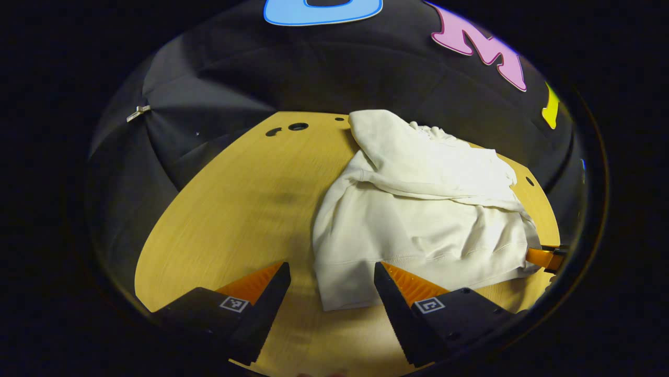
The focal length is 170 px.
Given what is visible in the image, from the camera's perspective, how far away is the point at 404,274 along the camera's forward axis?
110 mm

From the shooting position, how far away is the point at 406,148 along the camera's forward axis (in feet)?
0.887

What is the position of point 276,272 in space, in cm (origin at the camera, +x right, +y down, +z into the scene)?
(-4.5, 7.3, 11.4)

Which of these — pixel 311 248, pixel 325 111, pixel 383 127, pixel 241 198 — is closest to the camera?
pixel 311 248

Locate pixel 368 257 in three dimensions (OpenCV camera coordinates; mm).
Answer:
(36, 77, 160)

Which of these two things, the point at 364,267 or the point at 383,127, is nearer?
the point at 364,267

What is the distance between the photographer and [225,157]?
31.9 cm

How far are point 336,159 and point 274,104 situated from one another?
39.4 cm

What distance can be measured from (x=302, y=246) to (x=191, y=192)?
10.18 inches

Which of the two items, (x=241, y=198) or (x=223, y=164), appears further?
(x=223, y=164)

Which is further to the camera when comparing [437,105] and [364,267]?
[437,105]

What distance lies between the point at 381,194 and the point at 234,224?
0.206 m

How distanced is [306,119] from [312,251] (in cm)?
43.9

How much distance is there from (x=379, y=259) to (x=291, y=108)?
56.3 centimetres

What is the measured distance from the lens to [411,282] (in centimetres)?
9.5

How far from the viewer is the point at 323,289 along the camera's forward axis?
135 millimetres

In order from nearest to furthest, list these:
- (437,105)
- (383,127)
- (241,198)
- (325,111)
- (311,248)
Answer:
1. (311,248)
2. (241,198)
3. (383,127)
4. (437,105)
5. (325,111)

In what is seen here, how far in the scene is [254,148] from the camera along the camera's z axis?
0.342 meters

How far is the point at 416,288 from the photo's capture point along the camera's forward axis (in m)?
0.085

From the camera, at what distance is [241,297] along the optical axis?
70 millimetres

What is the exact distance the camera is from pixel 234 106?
0.447 metres

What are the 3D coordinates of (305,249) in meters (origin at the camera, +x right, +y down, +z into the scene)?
(-0.031, 0.073, 0.175)

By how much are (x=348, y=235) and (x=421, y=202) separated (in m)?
0.123
